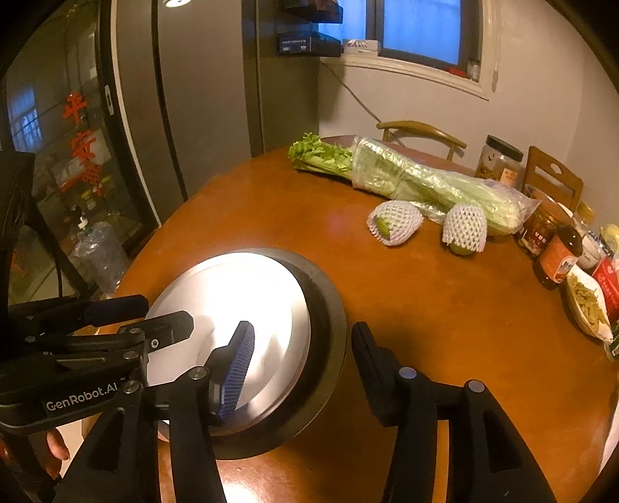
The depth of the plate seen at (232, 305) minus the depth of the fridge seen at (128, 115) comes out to -70.9 cm.
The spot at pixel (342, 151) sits 35.0 cm from the camera.
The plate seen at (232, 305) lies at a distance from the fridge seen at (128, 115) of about 145.7 cm.
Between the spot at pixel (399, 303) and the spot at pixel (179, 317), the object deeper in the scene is the spot at pixel (399, 303).
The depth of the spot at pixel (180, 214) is 33.0 cm.
